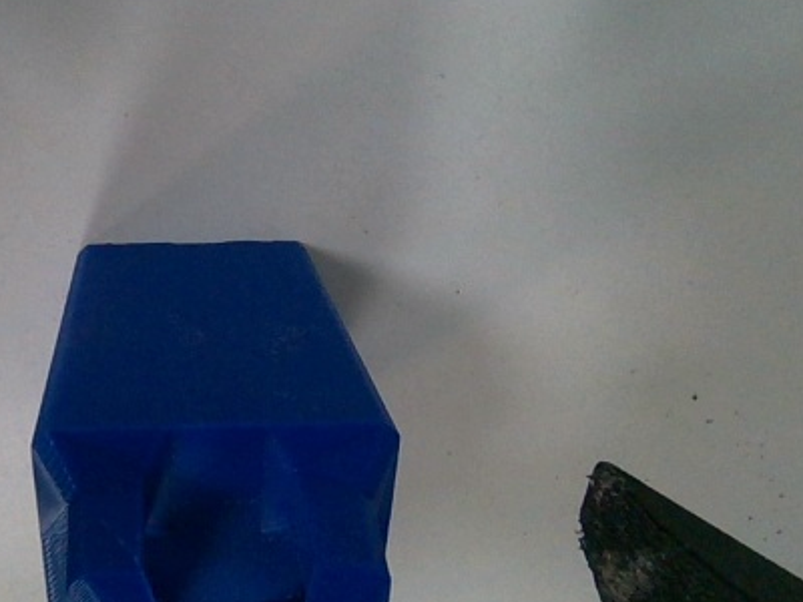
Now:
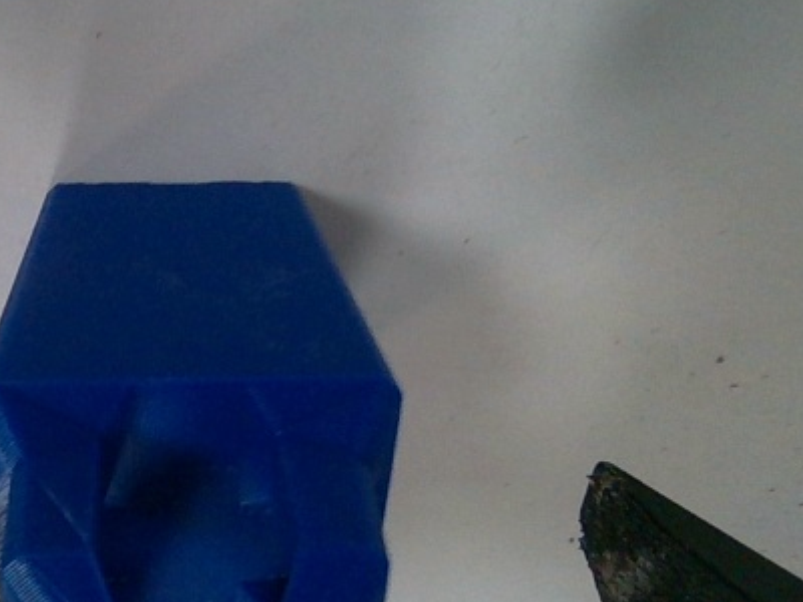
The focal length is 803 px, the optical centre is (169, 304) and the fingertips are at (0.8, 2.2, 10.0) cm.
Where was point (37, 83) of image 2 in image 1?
[71, 156]
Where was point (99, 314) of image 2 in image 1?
[135, 366]
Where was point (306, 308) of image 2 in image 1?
[314, 359]
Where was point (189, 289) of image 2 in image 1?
[212, 343]
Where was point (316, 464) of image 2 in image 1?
[325, 497]
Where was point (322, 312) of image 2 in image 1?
[328, 363]
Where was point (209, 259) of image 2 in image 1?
[228, 316]
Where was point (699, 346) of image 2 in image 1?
[675, 384]
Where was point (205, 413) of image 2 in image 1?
[229, 453]
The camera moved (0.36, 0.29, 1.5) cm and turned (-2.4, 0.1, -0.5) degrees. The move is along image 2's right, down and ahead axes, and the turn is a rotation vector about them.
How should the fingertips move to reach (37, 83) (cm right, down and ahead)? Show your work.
In image 1: (71, 156)
Lens distortion: small
With the camera's turn undone = (71, 156) rotated by (2.4, -0.1, 0.5) degrees = (70, 120)
Disparity in y = 120 - 83 = 37 px
Pixels from centre = 120 - 304 = -184 px
Depth = (focal length * move down - pixels from centre * move ahead) / disparity = (803 * 0.29 - (-184) * 1.5) / 37 = (232.87 - (-276)) / 37 = 508.87 / 37 = 13.8 cm
Right of the camera = (x - centre x) * depth / focal length = (37 - 169) * 13.8 / 803 = -2.3 cm
Down from the camera = (y - centre y) * depth / focal length = (83 - 304) * 13.8 / 803 = -3.8 cm
From the fingertips = (right, down, depth) - fingertips = (-2.3, -3.8, 13.8) - (0.8, 2.2, 10.0) = (-3.1, -6.0, 3.8) cm
Between the fingers? no
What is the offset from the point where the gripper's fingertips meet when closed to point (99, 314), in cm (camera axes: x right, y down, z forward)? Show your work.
In image 1: (135, 366)
Lens distortion: small
With the camera's turn undone = (135, 366) rotated by (2.4, -0.1, 0.5) degrees = (133, 332)
Disparity in x = 133 - 99 = 34 px
Pixels from centre = 133 - 169 = -36 px
Depth = (focal length * move right - pixels from centre * move ahead) / disparity = (803 * 0.36 - (-36) * 1.5) / 34 = (289.08 - (-54)) / 34 = 343.08 / 34 = 10.1 cm
Right of the camera = (x - centre x) * depth / focal length = (99 - 169) * 10.1 / 803 = -0.9 cm
Down from the camera = (y - centre y) * depth / focal length = (314 - 304) * 10.1 / 803 = 0.1 cm
From the fingertips = (right, down, depth) - fingertips = (-0.9, 0.1, 10.1) - (0.8, 2.2, 10.0) = (-1.7, -2.1, 0.1) cm
Between the fingers? maybe
